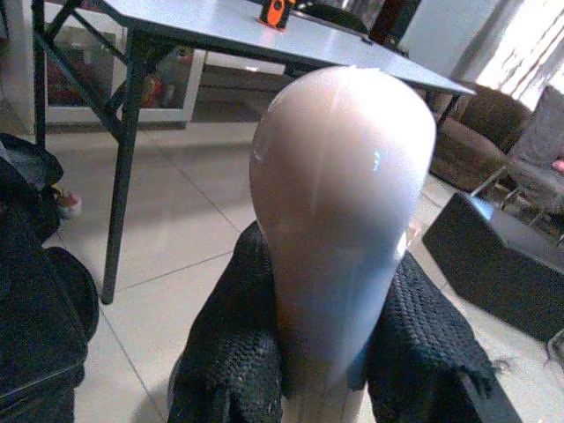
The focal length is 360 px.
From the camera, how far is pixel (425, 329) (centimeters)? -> roughly 5.7 centimeters
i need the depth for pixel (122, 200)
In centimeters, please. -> roughly 69.9 centimeters
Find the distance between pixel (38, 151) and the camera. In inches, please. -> roughly 35.9 inches
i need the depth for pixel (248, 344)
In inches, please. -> roughly 2.2 inches
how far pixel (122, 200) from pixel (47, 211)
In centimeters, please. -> roughly 30.4 centimeters
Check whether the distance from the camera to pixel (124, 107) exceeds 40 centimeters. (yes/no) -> yes
